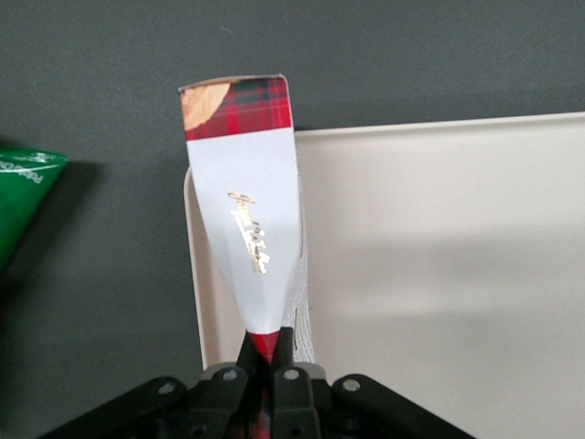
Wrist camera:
Say which is nearer to the lens: the spot at pixel (110, 135) or the red cookie box. It may not be in the frame, in which case answer not visible.
Answer:
The red cookie box sits closer.
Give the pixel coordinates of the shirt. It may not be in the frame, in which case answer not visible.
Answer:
not visible
Give me the depth of the spot at pixel (411, 250). [m] Round it.
Answer:
The camera is 0.25 m from the spot at pixel (411, 250).
